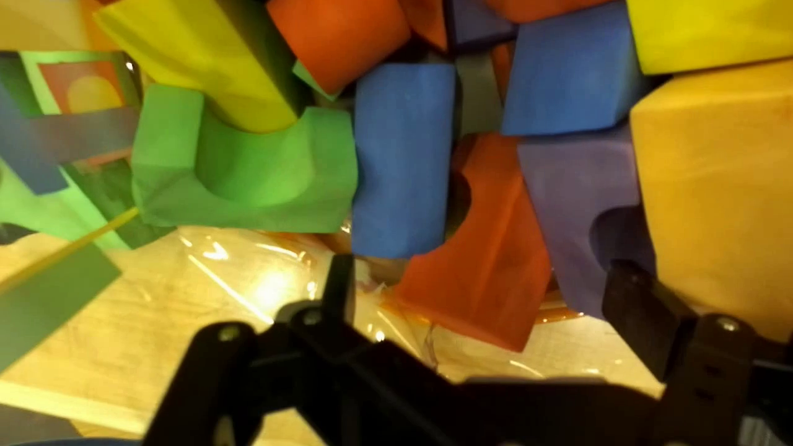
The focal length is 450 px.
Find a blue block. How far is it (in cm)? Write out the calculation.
Position in the image: (403, 161)
Edge pixels: (404, 258), (407, 62)
Apparent span = √((407 - 404)² + (258 - 62)²) = 196 px
Real span ≈ 7.0 cm
Distance from the camera = focal length · real span / apparent span = 450 · 7.0 / 196 = 16.1 cm
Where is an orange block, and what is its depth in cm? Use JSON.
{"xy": [495, 266], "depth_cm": 15.9}
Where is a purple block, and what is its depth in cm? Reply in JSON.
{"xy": [575, 179], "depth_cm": 14.0}
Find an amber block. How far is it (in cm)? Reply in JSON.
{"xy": [712, 199], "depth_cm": 11.6}
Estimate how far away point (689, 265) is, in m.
0.13
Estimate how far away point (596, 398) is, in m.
0.09
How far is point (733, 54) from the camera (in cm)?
10.9
